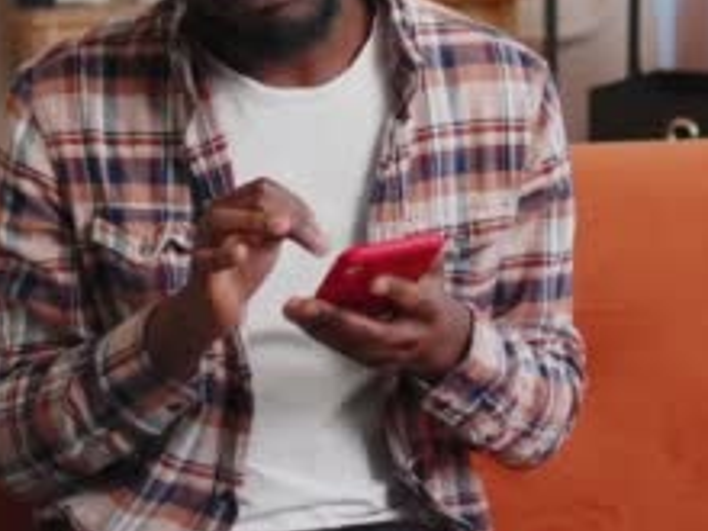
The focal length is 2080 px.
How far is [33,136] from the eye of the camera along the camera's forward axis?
62.4 inches

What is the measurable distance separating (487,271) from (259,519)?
0.88 ft

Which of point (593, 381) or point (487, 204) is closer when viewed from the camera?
point (487, 204)

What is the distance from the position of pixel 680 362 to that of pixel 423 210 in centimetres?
57

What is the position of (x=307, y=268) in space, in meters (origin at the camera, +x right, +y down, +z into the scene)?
(-0.04, 0.00, 1.58)

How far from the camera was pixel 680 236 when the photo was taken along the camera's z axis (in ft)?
6.91

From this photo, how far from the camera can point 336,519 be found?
160 cm

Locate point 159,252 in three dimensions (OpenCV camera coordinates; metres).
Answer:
(-0.15, -0.01, 1.57)

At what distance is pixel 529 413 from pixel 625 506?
0.50 metres

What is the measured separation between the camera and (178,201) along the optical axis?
1.58m

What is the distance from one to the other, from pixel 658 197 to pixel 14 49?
2.36 meters

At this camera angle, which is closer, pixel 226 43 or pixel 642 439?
pixel 226 43

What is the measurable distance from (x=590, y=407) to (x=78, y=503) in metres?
0.66

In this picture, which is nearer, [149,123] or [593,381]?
[149,123]

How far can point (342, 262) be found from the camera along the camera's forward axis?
140 cm

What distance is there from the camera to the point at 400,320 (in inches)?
57.5

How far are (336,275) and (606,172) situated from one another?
2.42ft

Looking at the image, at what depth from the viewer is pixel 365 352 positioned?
1.45m

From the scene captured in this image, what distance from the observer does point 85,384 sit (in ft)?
4.85

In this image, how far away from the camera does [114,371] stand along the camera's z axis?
1462mm

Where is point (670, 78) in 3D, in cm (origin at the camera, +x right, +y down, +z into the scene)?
(64, -38, 421)
